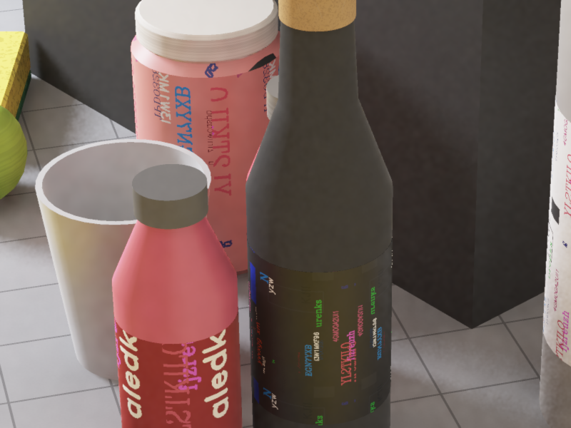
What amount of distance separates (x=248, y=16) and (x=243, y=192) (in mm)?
88

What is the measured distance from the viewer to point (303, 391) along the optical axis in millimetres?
850

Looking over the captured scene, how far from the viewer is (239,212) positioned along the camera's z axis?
101.2 centimetres

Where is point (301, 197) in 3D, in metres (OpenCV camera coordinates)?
(0.006, -0.006, 0.808)

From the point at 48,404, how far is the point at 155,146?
131mm

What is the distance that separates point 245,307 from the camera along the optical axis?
3.317ft

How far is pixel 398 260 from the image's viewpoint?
1018 mm

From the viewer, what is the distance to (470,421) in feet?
3.04

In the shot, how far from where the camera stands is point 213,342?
0.83m

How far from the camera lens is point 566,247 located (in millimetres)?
869

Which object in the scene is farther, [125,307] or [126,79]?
[126,79]

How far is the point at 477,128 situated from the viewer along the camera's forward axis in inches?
36.87

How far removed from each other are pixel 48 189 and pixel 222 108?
0.10 metres

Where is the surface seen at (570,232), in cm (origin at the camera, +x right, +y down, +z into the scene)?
(12.0, 0.8, 86.3)

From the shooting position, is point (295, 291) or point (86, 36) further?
point (86, 36)

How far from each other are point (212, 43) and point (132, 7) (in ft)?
0.56

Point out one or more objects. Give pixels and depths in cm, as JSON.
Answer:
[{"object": "bottle", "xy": [176, 309], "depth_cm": 81.7}]

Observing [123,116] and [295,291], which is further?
[123,116]
